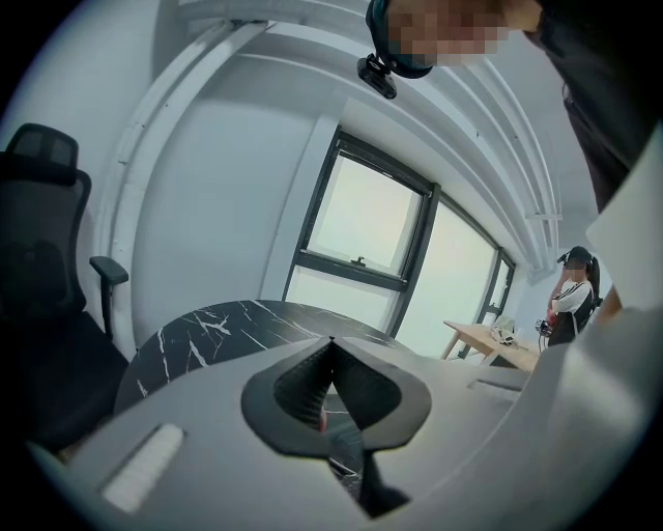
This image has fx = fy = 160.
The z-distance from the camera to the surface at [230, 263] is 0.60 meters.
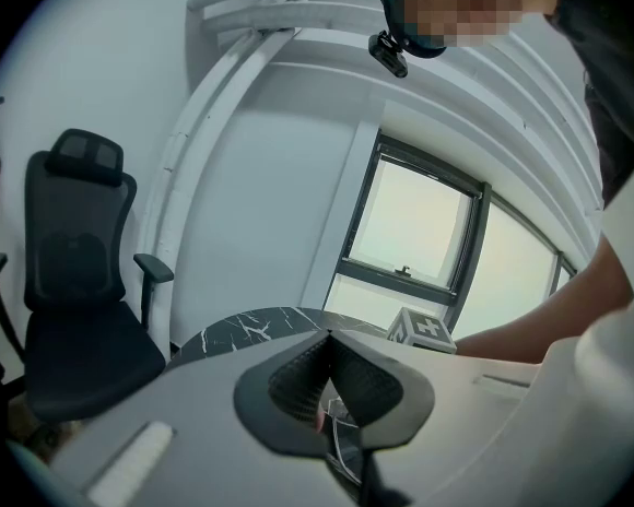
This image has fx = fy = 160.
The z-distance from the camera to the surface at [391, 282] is 0.96 meters.
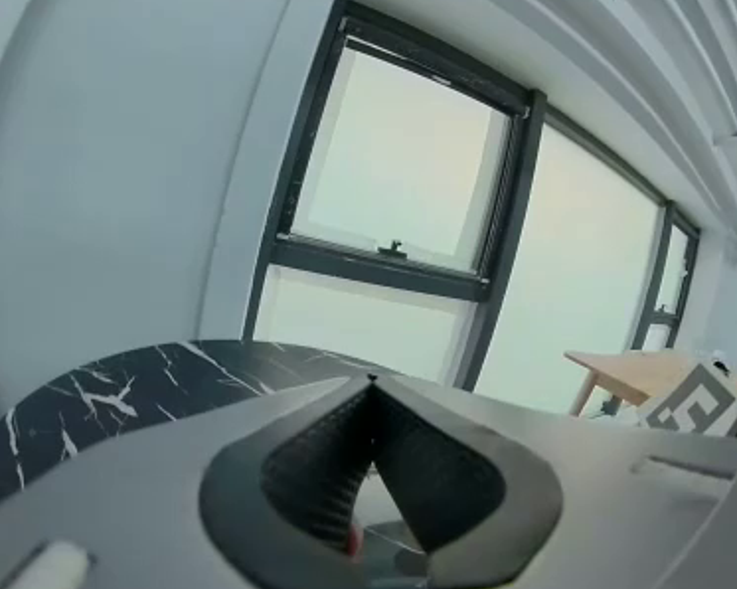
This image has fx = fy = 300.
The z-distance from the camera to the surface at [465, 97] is 1.00 meters.
